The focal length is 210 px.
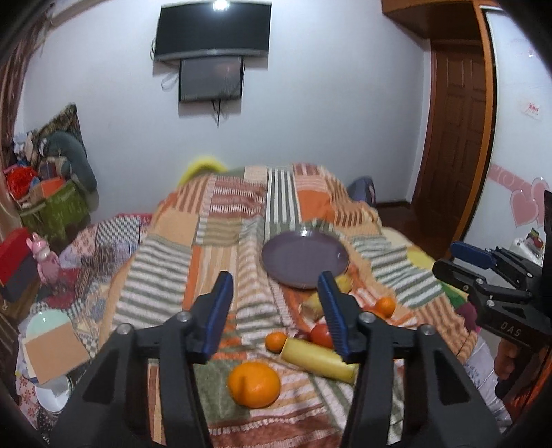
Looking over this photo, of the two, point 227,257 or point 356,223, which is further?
point 356,223

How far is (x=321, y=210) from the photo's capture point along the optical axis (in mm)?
642

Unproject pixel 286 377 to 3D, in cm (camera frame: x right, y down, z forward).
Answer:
(1.2, 20.7, 22.7)

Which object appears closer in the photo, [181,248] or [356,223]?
[181,248]

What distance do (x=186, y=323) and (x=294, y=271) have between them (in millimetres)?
371

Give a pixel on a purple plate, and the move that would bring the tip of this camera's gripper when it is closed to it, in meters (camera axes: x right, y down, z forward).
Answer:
[304, 258], offset (0.061, 0.046, 0.336)

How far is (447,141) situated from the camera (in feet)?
4.77

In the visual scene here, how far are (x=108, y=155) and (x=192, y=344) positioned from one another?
159.3cm

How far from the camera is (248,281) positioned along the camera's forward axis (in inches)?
15.01

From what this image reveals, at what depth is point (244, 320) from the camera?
0.32 meters

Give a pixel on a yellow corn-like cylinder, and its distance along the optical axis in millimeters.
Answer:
(316, 360), 225 millimeters

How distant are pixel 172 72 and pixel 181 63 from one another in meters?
0.11

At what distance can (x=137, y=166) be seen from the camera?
1.19 m

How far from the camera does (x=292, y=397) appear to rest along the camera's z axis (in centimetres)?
19.6

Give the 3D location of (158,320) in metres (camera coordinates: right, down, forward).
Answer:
(-0.206, 0.171, 0.297)

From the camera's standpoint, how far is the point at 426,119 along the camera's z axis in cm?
162.5

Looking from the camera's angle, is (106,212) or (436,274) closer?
(436,274)

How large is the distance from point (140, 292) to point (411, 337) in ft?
1.31

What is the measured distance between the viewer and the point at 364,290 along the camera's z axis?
0.37m

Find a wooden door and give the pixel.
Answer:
(455,138)
